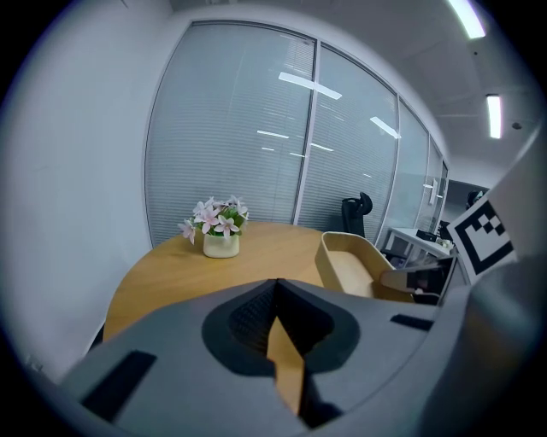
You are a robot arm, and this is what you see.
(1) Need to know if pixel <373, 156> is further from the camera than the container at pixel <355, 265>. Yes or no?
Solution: yes
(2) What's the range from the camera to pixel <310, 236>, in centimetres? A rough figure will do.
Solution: about 70 centimetres
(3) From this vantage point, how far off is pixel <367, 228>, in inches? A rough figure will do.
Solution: about 45 inches
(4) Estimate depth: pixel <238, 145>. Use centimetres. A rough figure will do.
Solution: about 70 centimetres
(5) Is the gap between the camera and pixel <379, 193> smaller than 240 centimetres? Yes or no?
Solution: yes
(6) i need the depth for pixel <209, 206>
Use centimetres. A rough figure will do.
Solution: about 36 centimetres
